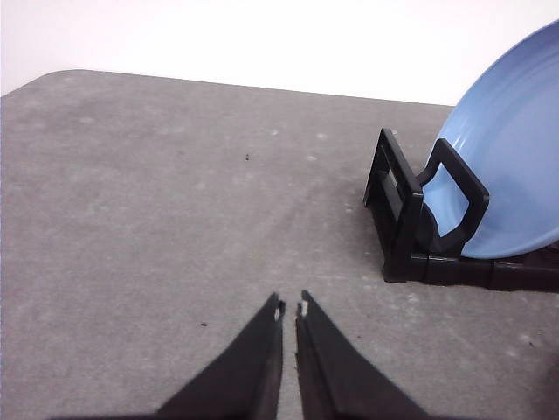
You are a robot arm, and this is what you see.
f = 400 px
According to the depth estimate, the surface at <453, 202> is 35.1 centimetres from the camera.
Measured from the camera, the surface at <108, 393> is 21.0 centimetres away.
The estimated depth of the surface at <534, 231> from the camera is 27.3 centimetres.
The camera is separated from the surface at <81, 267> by 28.7 centimetres.
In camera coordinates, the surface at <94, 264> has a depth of 29.1 centimetres.
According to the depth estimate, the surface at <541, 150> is 31.2 centimetres from the camera.
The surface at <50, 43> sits 67.6 centimetres from the camera.
